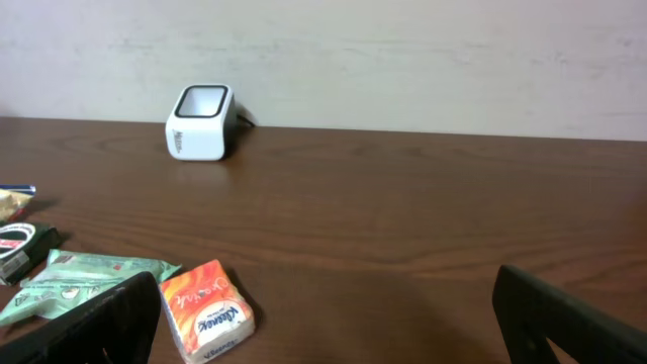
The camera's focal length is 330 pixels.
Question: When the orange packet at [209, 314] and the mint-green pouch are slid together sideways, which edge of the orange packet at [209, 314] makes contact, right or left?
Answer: left

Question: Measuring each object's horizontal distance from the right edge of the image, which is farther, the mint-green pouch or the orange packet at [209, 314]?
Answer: the mint-green pouch

